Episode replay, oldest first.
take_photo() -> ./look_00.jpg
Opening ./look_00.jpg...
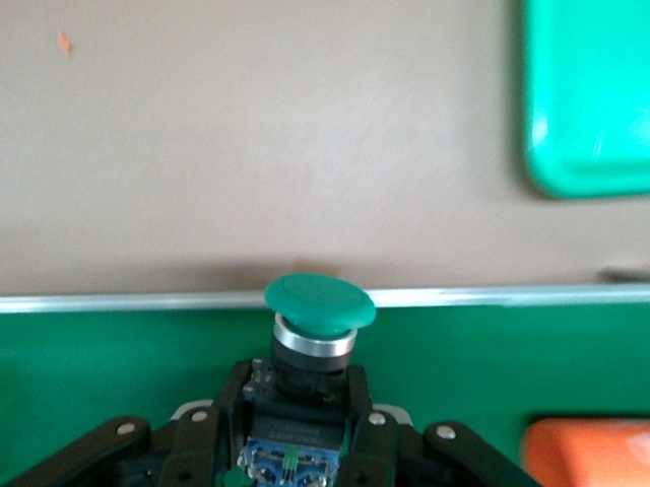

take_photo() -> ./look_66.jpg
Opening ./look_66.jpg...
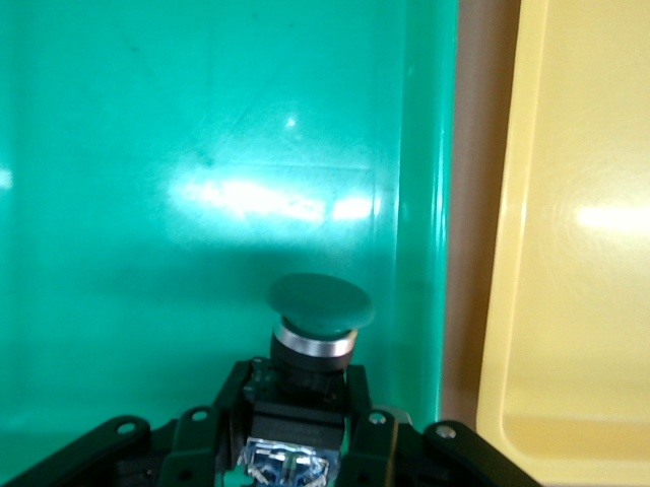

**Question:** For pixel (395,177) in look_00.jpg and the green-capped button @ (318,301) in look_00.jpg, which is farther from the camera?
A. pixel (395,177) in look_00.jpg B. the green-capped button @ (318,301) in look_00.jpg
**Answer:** A

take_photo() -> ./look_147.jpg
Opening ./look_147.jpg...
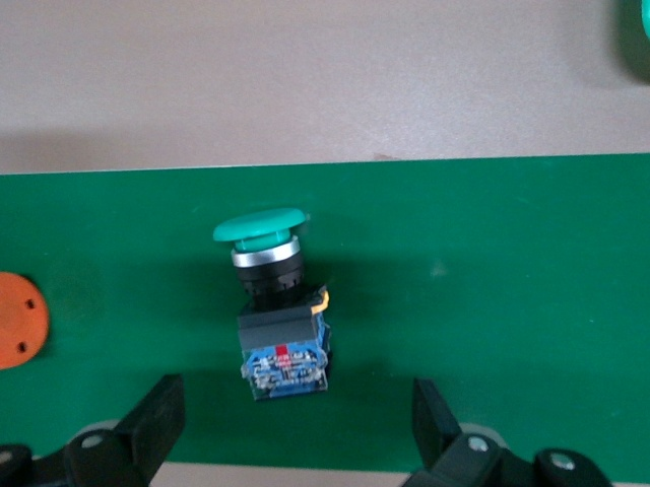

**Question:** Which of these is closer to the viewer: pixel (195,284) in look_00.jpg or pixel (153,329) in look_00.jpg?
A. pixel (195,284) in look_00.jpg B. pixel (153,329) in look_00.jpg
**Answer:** B

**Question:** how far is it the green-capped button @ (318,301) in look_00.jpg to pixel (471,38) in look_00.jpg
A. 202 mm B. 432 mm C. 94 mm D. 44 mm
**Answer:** A

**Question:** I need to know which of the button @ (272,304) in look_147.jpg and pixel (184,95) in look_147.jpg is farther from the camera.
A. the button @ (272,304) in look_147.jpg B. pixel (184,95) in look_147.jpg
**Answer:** B

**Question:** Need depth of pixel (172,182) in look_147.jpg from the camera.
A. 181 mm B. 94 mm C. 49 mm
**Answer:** A

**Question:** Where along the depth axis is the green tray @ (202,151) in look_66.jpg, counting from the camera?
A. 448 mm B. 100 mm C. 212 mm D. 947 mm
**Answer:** C

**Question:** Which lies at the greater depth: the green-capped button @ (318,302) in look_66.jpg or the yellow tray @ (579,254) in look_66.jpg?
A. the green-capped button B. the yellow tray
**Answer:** B

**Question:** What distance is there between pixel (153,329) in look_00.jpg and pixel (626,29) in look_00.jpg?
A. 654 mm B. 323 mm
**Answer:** B

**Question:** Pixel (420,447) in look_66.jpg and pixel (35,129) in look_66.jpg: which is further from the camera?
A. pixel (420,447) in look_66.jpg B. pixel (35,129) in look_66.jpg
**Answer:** B

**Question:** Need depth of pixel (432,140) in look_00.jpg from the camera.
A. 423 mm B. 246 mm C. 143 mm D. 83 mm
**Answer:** B

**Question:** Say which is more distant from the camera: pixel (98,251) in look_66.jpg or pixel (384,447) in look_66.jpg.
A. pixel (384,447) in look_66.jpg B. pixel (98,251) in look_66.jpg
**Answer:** B

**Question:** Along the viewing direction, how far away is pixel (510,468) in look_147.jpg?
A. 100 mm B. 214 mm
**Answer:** A

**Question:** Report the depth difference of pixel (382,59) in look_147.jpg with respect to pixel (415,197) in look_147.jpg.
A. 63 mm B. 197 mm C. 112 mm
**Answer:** A

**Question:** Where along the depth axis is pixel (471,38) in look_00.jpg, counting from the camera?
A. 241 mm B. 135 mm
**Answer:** A

